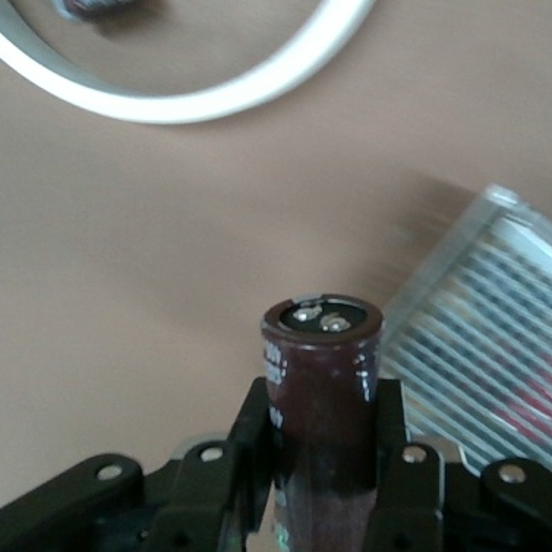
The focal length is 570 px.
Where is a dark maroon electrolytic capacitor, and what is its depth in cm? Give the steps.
Location: (321, 372)
Edges: (274, 428), (374, 428)
Size in pixels = 374 - 274 = 100 px
Physical size ≈ 2.4 cm
Depth = focal length * physical size / size in pixels = 570 * 2.4 / 100 = 13.7 cm
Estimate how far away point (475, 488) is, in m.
0.114
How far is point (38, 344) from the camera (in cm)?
24.4
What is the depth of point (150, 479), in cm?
11.7
